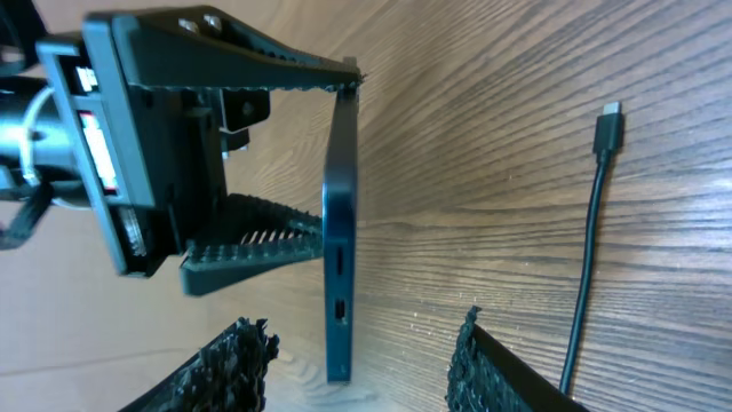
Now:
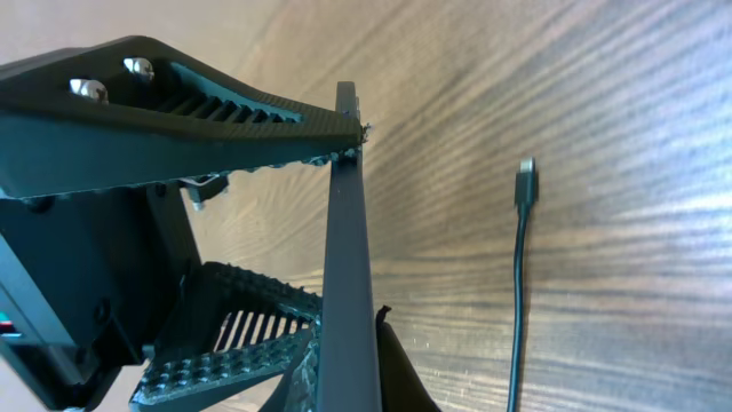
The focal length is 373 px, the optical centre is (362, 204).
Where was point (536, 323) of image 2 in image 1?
[607, 279]
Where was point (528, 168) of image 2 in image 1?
[614, 110]
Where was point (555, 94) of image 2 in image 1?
[657, 24]
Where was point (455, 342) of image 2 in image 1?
[508, 297]
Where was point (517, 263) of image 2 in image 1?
[590, 215]
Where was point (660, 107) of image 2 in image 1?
out of view
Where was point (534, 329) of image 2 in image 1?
[603, 285]
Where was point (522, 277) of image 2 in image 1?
[594, 230]
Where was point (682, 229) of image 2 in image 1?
out of view
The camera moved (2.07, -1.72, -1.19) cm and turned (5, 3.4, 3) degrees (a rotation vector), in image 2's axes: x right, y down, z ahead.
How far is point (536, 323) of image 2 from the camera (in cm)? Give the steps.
Same point in image 1: (607, 279)
Lens distortion: small
With the camera's turn undone = (607, 279) rotated by (-5, -3.4, -3) degrees = (585, 298)
Shift in x = 585 - 536 = 49 px
Pixels from centre = 585 - 362 = 223 px
Depth = (focal length * move right - pixels from centre * move ahead) / shift = (373 * 2.07 - 223 * (-1.19)) / 49 = (772.11 - (-265.37)) / 49 = 1037.48 / 49 = 21.2 cm
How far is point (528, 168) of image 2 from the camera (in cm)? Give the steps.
Same point in image 1: (614, 110)
Lens distortion: small
With the camera's turn undone = (614, 110) rotated by (-5, -3.4, -3) degrees = (575, 135)
Shift in x = 575 - 528 = 47 px
Pixels from centre = 575 - 362 = 213 px
Depth = (focal length * move right - pixels from centre * move ahead) / shift = (373 * 2.07 - 213 * (-1.19)) / 47 = (772.11 - (-253.47)) / 47 = 1025.58 / 47 = 21.8 cm
